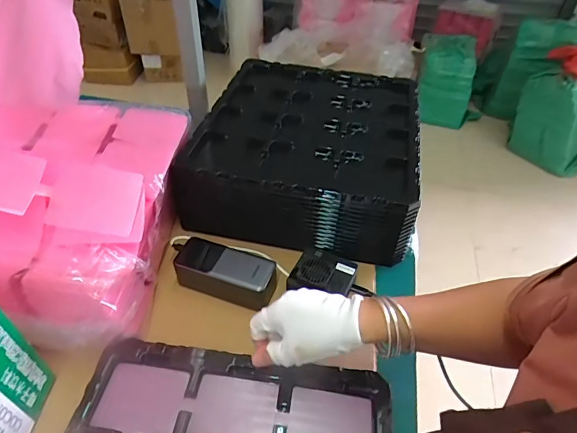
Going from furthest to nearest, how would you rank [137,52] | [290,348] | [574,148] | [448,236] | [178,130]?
[137,52]
[574,148]
[448,236]
[178,130]
[290,348]

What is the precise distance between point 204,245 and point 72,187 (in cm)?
18.3

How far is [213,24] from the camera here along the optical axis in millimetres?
2527

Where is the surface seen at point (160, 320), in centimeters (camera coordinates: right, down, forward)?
(-16.3, 13.2, 54.0)

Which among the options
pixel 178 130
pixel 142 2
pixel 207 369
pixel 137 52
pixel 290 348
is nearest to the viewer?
pixel 290 348

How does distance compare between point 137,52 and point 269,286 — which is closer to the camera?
point 269,286

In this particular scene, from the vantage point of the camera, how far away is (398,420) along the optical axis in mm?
444

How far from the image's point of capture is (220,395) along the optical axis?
47.6 cm

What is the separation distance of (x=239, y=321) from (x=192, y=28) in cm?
48.4

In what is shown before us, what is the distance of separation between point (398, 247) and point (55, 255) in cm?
42.5

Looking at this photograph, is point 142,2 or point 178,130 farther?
point 142,2

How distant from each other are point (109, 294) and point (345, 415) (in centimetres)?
28.4

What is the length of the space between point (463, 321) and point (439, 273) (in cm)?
141.0

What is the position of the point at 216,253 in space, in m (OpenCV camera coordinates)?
(-0.097, 0.050, 0.566)

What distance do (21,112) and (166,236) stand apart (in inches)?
11.45

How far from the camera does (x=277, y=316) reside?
1.454 feet

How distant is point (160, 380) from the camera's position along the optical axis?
1.616 ft

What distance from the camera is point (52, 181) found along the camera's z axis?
459 millimetres

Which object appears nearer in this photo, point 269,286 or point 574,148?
point 269,286

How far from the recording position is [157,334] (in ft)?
1.736

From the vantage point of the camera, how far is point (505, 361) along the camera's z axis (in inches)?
17.69

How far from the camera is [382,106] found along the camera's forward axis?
74.9 centimetres

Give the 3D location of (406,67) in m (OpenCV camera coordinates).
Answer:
(0.686, -0.863, 2.456)
